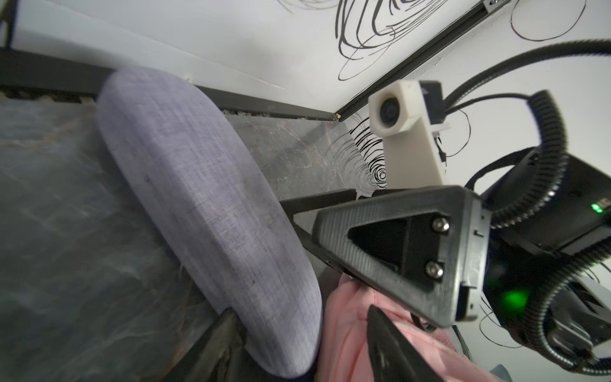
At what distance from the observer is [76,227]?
0.264 feet

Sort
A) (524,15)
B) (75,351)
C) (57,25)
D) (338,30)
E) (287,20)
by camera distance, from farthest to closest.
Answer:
1. (524,15)
2. (338,30)
3. (287,20)
4. (57,25)
5. (75,351)

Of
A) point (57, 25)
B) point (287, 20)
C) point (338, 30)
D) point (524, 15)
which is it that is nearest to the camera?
point (57, 25)

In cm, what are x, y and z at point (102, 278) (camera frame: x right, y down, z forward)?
(-7.6, 3.0, 8.0)

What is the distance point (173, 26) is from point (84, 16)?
0.05 meters

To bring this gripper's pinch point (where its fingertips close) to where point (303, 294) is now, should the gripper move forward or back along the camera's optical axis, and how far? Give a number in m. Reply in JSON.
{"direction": "forward", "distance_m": 0.021}

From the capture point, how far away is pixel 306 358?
11.0 centimetres

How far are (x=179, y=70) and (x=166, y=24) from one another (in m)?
0.04

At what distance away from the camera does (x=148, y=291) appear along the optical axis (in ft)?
0.30

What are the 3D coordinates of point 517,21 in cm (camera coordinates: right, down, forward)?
(47.7, -35.9, 47.5)

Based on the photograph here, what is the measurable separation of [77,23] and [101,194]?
97 mm

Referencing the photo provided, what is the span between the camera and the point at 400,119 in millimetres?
150

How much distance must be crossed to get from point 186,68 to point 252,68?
0.241ft

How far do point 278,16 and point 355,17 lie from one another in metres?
0.13

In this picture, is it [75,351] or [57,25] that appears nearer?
[75,351]

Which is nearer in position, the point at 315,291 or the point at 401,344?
the point at 401,344

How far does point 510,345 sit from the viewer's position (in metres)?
0.64

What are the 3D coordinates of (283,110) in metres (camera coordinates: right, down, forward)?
(-0.031, -0.119, 0.327)

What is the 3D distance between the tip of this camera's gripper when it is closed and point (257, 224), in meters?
0.04

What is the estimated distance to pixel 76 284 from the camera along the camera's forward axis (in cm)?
7.4

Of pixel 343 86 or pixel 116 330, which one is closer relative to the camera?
pixel 116 330

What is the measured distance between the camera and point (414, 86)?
144 mm

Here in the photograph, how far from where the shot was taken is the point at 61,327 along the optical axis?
68mm

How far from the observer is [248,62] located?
0.735 ft

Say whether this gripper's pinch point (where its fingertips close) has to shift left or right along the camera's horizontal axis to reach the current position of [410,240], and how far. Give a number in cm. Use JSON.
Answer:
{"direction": "right", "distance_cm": 5.8}

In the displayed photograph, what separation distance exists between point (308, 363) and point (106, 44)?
211 mm

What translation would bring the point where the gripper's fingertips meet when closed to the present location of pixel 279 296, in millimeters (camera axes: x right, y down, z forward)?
(-11, -5, 8)
